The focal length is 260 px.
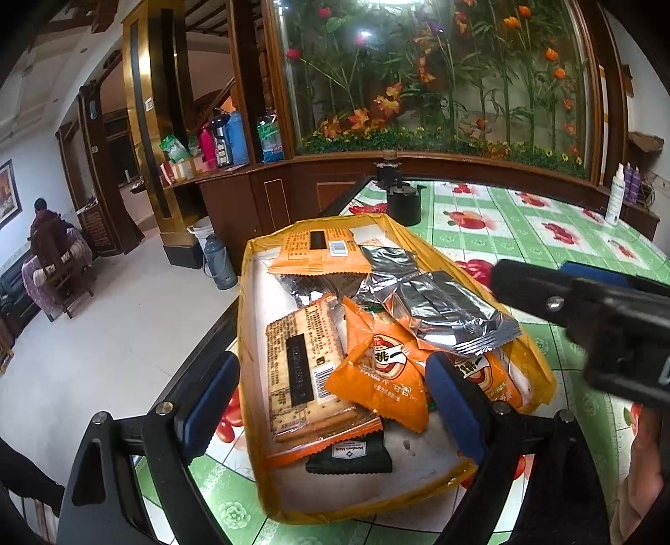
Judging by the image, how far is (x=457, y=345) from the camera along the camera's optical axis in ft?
0.455

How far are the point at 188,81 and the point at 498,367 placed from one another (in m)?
2.447

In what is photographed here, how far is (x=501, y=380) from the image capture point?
142mm

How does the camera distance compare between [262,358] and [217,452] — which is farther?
[262,358]

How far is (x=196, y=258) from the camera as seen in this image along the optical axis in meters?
1.877

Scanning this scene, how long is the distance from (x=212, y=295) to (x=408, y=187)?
155.4 cm

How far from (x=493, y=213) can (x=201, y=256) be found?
203.4 cm

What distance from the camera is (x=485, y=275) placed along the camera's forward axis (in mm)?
278

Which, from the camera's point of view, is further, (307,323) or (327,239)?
(327,239)

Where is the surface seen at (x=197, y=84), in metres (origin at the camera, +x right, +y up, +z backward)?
(-1.107, 1.608, -1.419)

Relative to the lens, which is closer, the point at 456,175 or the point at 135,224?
the point at 456,175

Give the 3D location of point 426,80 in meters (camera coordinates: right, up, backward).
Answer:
(0.463, 0.991, -0.918)

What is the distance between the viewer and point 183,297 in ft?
5.339

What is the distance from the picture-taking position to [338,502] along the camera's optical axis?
0.362 feet

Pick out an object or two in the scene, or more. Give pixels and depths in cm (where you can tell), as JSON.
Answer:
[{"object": "yellow tray", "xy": [247, 336], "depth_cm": 19.3}, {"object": "dark green packet", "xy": [348, 455], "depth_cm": 13.2}, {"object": "cracker pack", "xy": [300, 365], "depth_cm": 16.3}, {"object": "orange packet", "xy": [377, 369]}, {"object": "silver packet", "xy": [440, 315], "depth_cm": 14.9}, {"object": "white bottle", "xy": [614, 201]}]

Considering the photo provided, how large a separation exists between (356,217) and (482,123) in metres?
1.221

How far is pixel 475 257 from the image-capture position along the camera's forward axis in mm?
309

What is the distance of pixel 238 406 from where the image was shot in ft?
0.563
